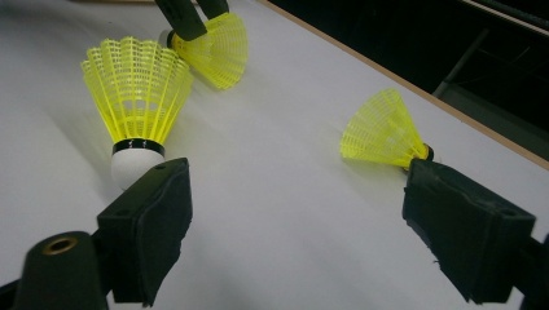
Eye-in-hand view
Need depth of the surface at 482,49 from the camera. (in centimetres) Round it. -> 133 cm.
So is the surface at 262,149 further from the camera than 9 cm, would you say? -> Yes.
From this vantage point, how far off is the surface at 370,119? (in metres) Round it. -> 0.23 m.
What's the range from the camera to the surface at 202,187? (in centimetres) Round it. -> 17 cm.
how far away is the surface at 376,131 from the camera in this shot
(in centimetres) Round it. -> 23 cm.
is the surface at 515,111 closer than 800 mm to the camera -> No.
